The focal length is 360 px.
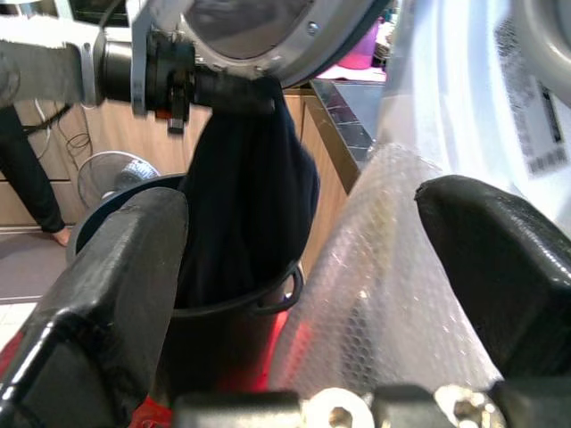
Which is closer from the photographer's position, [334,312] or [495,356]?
[495,356]

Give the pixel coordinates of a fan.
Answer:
(111, 178)

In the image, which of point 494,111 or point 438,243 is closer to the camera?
point 438,243

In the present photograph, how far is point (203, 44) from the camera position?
0.412m

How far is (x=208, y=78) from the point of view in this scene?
31.3 cm

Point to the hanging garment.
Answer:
[251, 197]

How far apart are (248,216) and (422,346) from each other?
24.6cm

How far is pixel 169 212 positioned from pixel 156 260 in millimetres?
14

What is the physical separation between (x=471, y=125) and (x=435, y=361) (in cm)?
13.7

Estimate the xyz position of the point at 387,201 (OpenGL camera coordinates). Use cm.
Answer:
(7.9, 0.5, -26.7)

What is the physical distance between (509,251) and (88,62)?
0.298 metres

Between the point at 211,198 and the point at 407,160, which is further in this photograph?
the point at 211,198

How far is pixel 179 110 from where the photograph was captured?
30.6 cm

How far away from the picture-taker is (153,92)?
29.4cm

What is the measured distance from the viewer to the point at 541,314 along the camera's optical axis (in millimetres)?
60

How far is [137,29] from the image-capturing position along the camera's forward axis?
26.0 centimetres

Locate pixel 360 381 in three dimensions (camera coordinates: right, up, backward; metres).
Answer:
(0.064, -0.140, -0.285)

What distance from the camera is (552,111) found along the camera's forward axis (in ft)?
0.549

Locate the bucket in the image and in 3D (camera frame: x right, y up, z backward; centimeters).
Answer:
[233, 312], at (-4.8, -10.5, -35.7)

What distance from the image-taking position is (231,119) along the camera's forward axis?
0.352 meters
